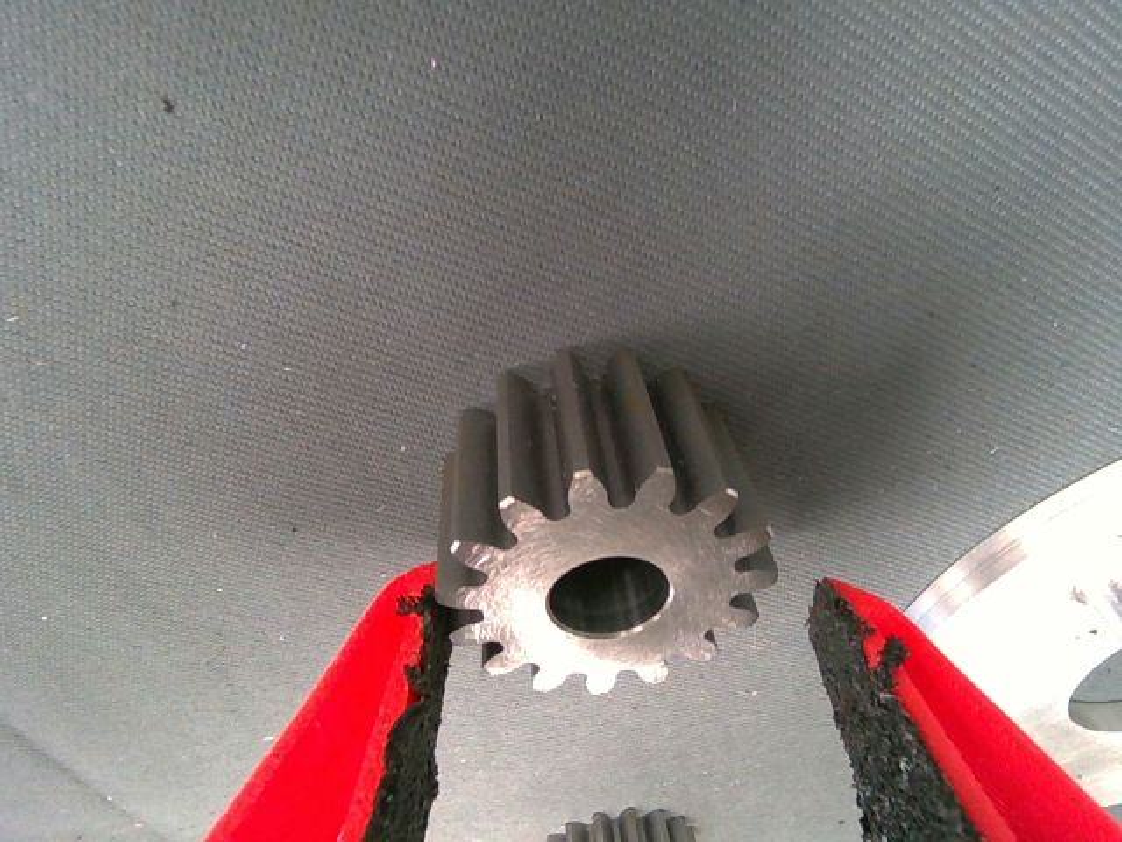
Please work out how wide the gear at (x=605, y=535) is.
40 mm

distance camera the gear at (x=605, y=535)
77 mm

